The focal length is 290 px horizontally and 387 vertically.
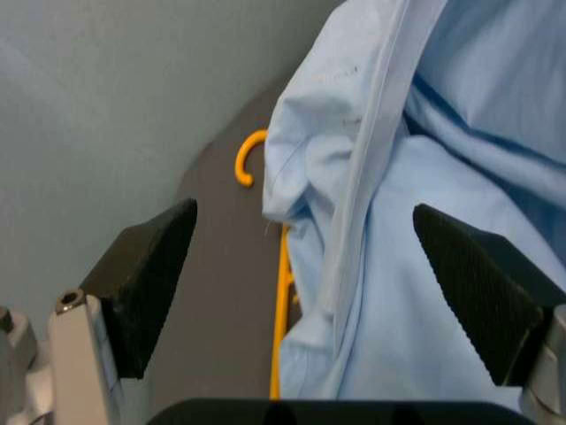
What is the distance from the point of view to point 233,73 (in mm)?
396

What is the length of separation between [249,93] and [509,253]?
1.243ft

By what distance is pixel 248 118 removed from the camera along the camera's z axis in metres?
0.422

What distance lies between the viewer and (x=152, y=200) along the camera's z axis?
1.649ft

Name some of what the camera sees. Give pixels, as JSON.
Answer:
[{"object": "hanger", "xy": [239, 161]}]

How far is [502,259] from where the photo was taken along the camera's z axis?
8.6 cm

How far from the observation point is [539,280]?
0.080 metres

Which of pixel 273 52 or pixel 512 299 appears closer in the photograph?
pixel 512 299

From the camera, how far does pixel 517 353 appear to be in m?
0.078

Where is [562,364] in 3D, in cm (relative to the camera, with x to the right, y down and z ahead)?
(6.8, 2.7, 6.9)

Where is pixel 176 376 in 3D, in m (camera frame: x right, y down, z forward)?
(-0.127, 0.150, 0.350)

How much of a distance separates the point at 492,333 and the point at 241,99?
390 millimetres

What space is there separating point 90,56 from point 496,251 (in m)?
0.444

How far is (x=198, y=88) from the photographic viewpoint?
0.401 m

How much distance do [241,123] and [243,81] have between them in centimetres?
4.5

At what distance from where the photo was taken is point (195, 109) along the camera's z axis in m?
0.420

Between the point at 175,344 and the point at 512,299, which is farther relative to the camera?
the point at 175,344

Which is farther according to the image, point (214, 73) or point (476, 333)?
point (214, 73)
